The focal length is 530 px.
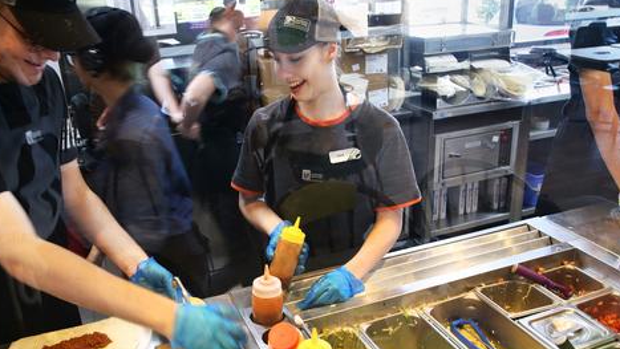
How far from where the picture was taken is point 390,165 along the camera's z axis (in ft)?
5.79

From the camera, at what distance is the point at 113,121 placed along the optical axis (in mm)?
1826

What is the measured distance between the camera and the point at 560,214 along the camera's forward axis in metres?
1.86

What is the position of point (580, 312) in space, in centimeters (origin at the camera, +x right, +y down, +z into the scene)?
(72, 37, 141)

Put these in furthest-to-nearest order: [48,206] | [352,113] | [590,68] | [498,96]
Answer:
[498,96] > [590,68] > [352,113] > [48,206]

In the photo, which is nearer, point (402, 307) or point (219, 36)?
point (402, 307)

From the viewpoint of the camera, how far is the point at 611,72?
2.62 meters

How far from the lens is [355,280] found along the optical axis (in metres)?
1.45

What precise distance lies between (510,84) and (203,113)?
200cm

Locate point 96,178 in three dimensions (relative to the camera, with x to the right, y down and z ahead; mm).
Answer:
(-677, 13, 1688)

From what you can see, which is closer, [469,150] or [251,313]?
[251,313]

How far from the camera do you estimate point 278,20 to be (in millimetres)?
1804

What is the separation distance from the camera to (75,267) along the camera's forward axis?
1.00 metres

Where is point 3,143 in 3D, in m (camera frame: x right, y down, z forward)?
(-0.61, -0.06, 1.06)

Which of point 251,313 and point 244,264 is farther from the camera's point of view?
point 244,264

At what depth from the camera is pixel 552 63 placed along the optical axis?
401 cm

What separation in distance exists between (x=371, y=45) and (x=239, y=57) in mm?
800

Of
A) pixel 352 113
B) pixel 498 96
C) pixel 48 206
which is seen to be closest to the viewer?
pixel 48 206

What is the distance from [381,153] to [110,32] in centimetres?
97

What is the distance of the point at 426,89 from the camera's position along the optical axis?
3.42 meters

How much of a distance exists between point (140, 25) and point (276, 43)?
629mm

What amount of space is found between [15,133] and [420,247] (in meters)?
1.16

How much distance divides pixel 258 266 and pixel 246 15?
150 cm
